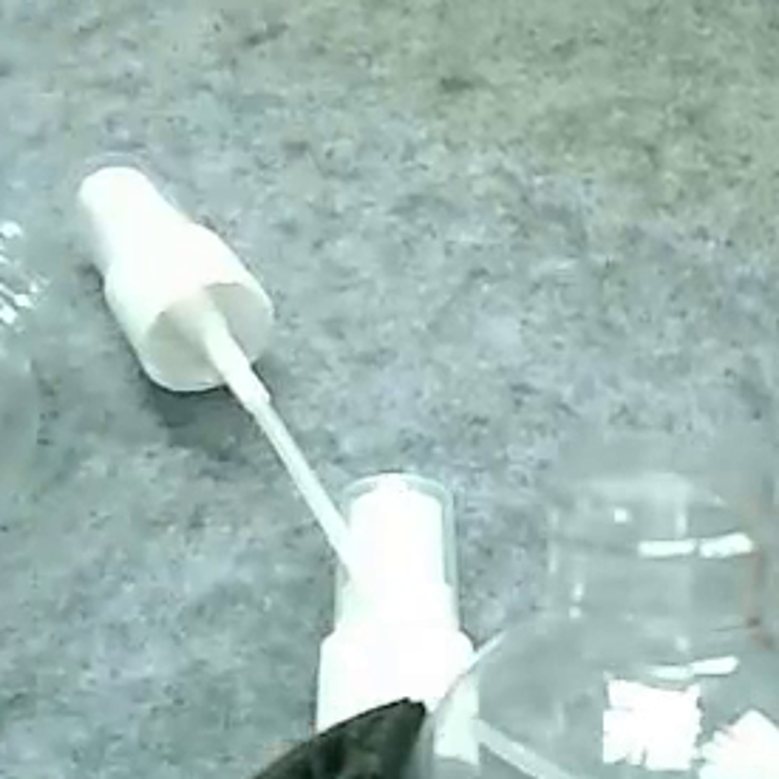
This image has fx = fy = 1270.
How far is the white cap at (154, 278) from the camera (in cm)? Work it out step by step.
Physical size ≈ 2.1 cm
Endpoints: (110, 309), (216, 238)
Size in the image = √((216 − 110)² + (309 − 238)²) = 128 px
Depth = focal length × physical size / size in the image = 1270 × 2.1 / 128 = 20.8 cm
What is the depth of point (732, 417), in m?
0.216
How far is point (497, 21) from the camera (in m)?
0.258
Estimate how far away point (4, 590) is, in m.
0.200
